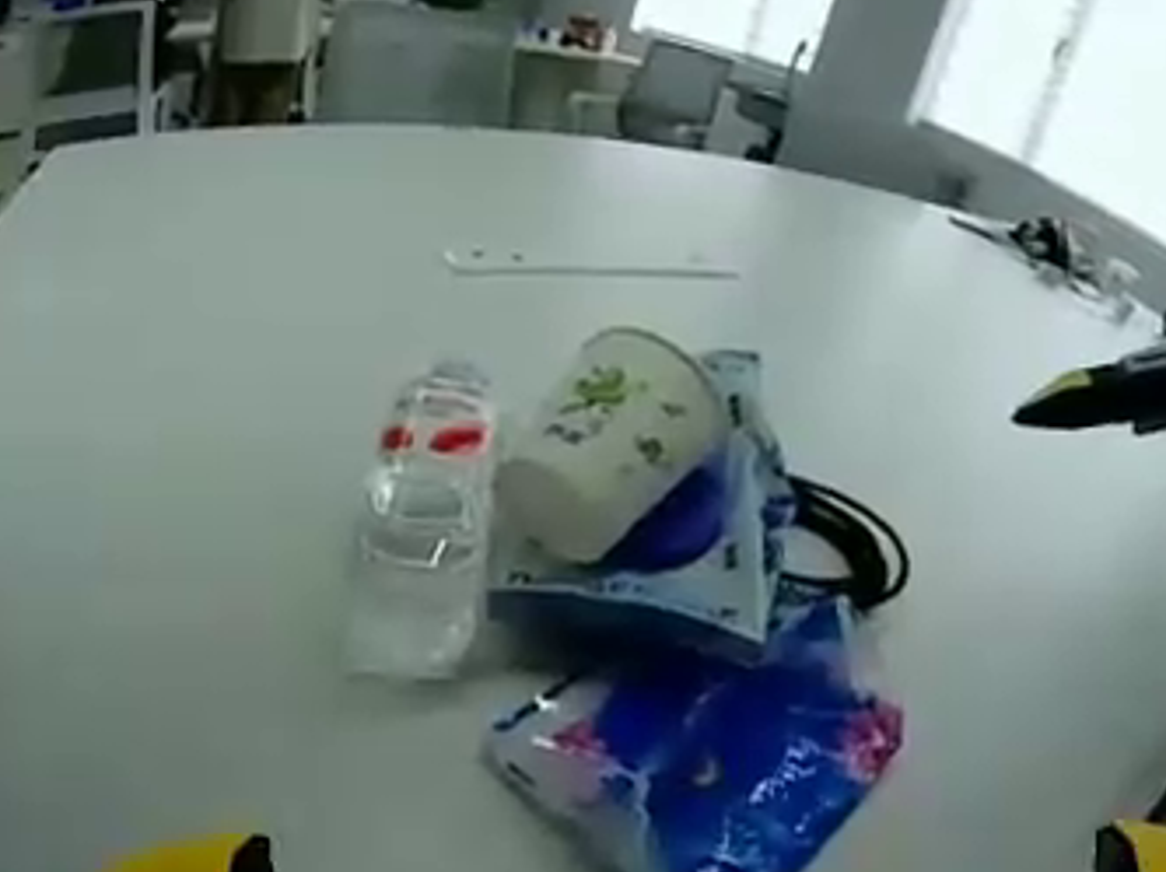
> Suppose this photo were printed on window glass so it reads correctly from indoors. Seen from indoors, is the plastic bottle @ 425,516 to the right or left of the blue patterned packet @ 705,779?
left
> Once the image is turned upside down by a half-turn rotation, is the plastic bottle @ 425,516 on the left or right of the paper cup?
right
